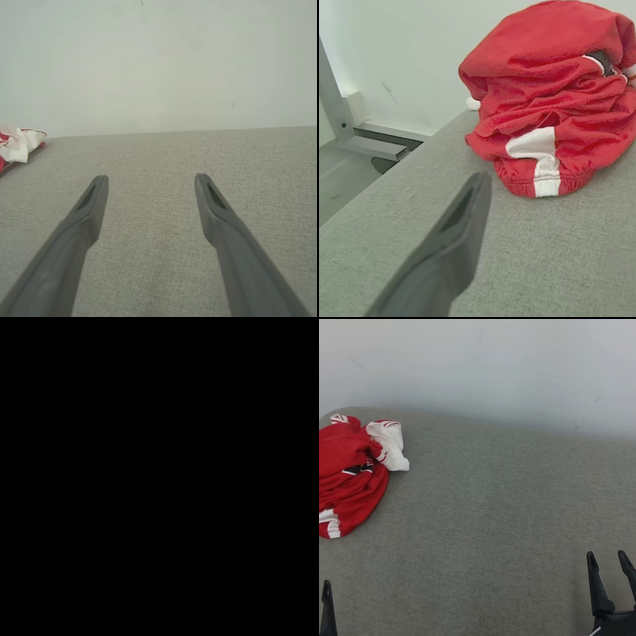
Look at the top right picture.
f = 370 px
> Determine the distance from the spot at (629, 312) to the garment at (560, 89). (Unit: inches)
I'd say 7.2 in.
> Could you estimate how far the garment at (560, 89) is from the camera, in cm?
Its depth is about 30.0 cm.
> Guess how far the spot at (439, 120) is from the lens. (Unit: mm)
About 951 mm from the camera.
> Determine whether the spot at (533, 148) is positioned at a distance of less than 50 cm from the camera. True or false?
True.
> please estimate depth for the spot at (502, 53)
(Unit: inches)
12.1 in.
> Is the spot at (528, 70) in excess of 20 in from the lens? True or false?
False.
